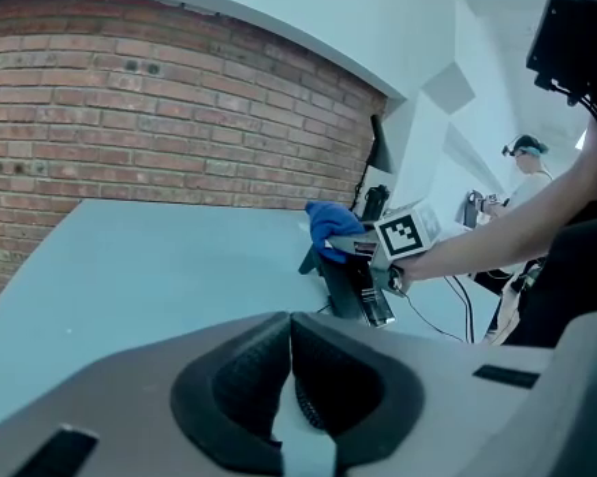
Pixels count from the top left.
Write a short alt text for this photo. Gripper's view of a pale table by a brick wall, where an arm reaches in with a device bearing a square marker beside a blue cloth.
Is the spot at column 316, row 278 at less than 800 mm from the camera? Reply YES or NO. YES.
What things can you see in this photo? A brick wall, a pale table, a blue cloth, a dark gripper in front, a black-and-white square marker, some cables, an outstretched arm and a person in the background.
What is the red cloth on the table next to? The cloth is blue, not red, and it is next to a black object and the device in the person's hand.
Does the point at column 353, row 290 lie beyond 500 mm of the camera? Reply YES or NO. NO.
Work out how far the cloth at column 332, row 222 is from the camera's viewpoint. The depth is 376 mm.
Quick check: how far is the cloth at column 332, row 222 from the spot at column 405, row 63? ~917 mm
